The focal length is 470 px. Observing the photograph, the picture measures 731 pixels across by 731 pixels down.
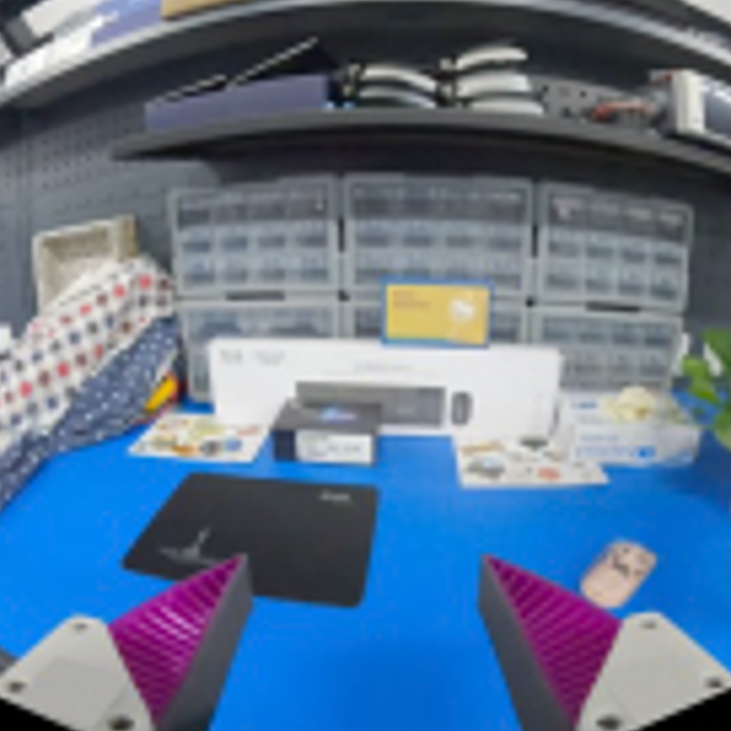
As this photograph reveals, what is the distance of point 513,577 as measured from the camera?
0.131 meters

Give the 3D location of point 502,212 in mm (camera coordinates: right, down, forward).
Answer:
(202, -226, 648)

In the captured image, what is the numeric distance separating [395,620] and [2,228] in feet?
4.275

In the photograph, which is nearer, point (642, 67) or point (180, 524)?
point (180, 524)

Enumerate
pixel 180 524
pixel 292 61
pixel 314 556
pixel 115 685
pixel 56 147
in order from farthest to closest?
pixel 56 147
pixel 292 61
pixel 180 524
pixel 314 556
pixel 115 685

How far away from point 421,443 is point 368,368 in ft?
0.451

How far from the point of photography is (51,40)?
0.698 metres

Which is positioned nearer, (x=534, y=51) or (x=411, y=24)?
(x=411, y=24)

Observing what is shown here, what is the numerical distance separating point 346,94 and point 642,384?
26.16 inches

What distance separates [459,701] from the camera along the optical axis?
28.8 centimetres

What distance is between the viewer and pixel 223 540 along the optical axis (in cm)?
47.7

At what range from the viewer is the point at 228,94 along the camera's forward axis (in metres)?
0.565

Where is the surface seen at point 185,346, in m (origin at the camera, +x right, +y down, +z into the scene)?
(-0.322, -0.035, 0.801)

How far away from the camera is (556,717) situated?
66mm

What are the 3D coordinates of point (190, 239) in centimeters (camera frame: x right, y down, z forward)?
(-28.9, -21.2, 72.6)

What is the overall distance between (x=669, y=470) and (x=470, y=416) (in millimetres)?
324

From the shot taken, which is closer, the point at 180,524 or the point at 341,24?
the point at 180,524

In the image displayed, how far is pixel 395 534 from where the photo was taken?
49.5cm

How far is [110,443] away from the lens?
68.7 cm

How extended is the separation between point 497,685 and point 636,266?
63.5 cm

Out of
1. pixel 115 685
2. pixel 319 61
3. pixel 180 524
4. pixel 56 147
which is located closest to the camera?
pixel 115 685

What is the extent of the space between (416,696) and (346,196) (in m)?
0.632

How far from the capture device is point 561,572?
1.371 ft
